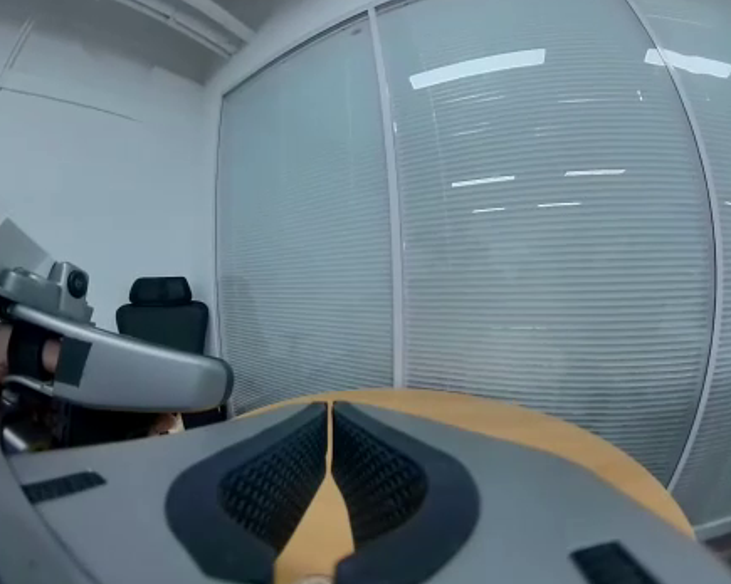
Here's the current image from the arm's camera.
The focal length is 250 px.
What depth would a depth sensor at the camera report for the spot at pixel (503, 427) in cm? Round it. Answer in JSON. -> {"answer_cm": 59}
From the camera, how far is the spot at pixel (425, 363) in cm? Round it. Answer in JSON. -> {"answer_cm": 87}
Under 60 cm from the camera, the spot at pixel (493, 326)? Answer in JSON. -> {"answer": false}
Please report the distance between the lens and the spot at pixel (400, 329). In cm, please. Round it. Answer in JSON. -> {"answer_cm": 89}
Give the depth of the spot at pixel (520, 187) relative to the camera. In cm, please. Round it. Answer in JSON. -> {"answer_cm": 68}
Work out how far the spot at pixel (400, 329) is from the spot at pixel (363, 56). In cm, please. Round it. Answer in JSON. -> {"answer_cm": 113}
